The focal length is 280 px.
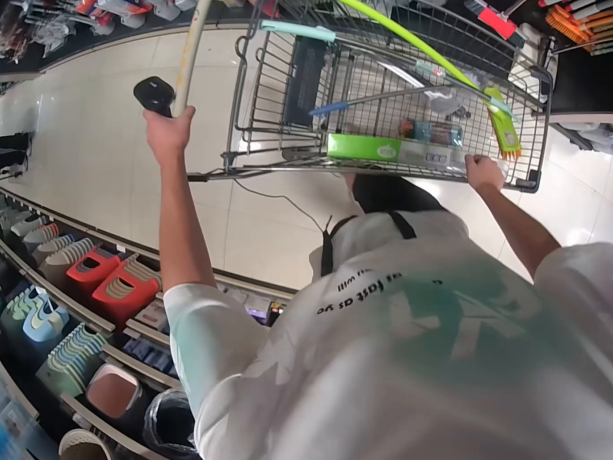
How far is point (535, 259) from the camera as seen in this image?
0.31 meters

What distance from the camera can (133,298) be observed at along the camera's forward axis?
1.24 meters

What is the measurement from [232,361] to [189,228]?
203mm

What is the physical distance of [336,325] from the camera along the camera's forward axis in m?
0.30

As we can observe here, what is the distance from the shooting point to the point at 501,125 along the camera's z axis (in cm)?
62.9

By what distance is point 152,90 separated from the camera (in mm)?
404

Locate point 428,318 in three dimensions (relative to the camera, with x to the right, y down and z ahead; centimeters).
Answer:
(11.2, 8.3, 22.8)

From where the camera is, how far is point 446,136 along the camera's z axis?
2.516ft

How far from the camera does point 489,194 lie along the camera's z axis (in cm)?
47.2

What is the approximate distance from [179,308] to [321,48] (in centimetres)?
71.3

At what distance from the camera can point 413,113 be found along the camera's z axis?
821 mm

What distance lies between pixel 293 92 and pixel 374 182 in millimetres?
348

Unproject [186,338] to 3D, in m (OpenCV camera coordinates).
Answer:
(-0.143, 0.121, 0.280)

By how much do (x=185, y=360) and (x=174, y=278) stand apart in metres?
0.11

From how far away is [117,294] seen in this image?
48.22 inches

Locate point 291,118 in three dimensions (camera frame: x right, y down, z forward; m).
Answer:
(-0.045, -0.275, 0.641)

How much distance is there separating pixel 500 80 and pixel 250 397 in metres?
1.03
